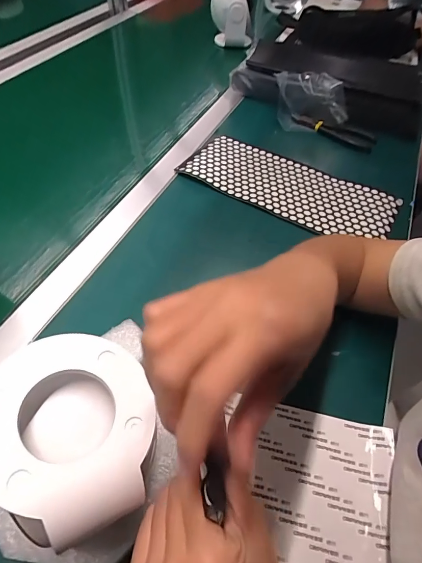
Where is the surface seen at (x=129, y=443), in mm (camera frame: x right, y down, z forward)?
(-44, 87, 191)

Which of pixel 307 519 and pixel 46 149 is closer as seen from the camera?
pixel 307 519

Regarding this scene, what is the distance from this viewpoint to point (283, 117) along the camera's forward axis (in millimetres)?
667

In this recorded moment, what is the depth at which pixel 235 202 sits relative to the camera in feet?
1.692

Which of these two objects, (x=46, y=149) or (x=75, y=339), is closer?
(x=75, y=339)

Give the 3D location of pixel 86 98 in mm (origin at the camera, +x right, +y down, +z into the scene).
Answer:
(-423, -620, 1200)

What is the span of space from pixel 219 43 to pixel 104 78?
44.5cm

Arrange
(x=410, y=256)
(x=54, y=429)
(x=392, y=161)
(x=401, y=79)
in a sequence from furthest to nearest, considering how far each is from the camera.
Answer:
(x=401, y=79)
(x=392, y=161)
(x=410, y=256)
(x=54, y=429)

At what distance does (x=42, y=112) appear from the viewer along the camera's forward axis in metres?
1.153

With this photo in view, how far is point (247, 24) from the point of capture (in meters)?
0.909

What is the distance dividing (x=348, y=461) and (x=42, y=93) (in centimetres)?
124.8

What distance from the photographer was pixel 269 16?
1.186 metres

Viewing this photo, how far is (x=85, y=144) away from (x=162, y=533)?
1.416 meters

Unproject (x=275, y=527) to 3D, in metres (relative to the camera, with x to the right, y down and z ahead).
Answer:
(0.051, 0.193, 0.278)

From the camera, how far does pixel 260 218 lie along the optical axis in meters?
0.499

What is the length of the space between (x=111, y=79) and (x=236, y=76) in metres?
0.693

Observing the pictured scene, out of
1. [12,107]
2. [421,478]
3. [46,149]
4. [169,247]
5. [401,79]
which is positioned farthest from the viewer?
[46,149]

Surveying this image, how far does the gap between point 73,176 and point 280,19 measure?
935 mm

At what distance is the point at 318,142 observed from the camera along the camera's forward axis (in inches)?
25.77

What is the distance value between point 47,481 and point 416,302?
0.294 metres

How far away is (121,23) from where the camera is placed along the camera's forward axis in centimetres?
101.3

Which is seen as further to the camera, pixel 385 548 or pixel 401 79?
pixel 401 79

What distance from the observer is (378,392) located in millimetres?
351
